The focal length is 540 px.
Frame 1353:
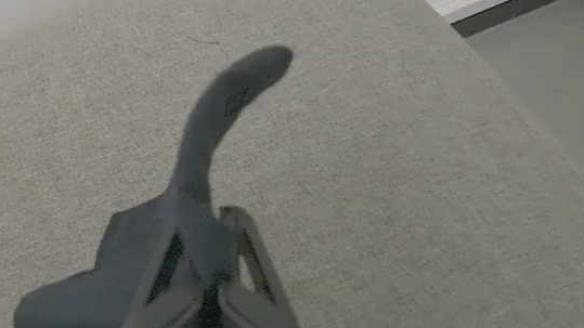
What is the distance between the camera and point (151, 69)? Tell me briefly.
Roughly 292mm from the viewpoint.
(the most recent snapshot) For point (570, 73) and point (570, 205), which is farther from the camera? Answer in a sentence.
Point (570, 73) is further away.
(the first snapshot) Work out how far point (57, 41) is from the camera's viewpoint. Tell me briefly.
Close to 321mm.
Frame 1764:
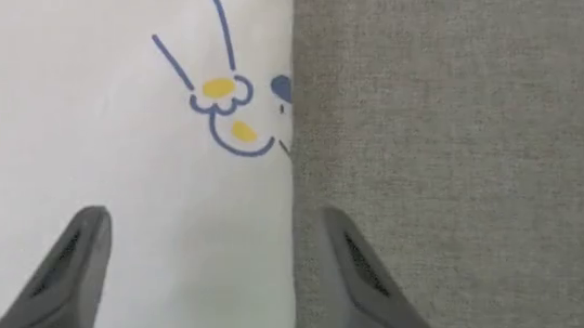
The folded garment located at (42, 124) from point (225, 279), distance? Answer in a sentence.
It's about 71mm.
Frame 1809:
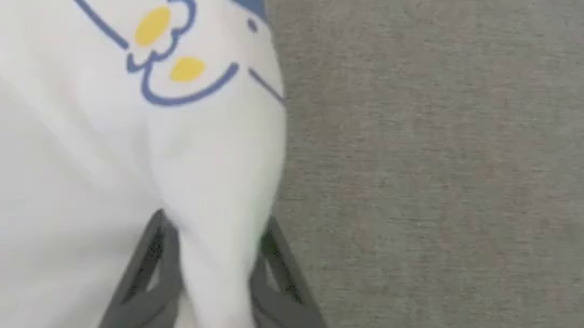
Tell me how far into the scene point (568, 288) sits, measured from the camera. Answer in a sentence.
Its depth is about 193mm.
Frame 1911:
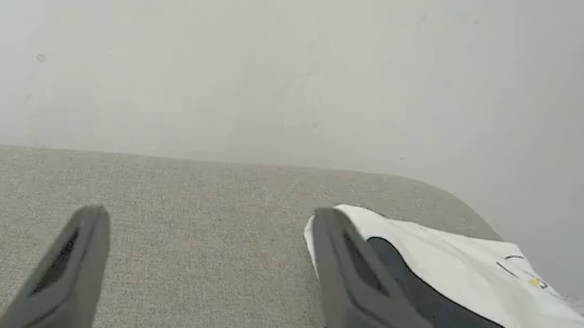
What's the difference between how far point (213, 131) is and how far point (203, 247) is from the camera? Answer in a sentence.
It's 253mm farther away.
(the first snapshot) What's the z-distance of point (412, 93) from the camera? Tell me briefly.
Roughly 281mm from the viewpoint.
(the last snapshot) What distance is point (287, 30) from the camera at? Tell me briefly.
564mm, roughly.
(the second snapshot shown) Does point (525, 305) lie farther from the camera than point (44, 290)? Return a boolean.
true
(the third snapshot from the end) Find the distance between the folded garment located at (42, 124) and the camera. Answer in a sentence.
It's about 150mm away.
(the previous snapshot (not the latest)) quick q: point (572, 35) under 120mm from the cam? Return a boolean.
false
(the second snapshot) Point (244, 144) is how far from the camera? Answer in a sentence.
It's 149mm away.
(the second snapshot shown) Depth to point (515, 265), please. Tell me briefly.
176mm or so.
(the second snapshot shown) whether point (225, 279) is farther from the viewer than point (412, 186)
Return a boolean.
false
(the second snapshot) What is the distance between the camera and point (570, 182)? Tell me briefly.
184mm or so.
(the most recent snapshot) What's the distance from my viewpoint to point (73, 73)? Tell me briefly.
Roughly 550mm.
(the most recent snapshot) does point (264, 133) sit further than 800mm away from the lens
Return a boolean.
false
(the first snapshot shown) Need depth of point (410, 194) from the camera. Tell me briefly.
Somewhere near 247mm.
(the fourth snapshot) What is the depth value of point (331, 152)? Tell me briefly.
Looks like 658mm.
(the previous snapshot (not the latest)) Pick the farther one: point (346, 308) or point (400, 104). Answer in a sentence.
Point (400, 104) is further away.
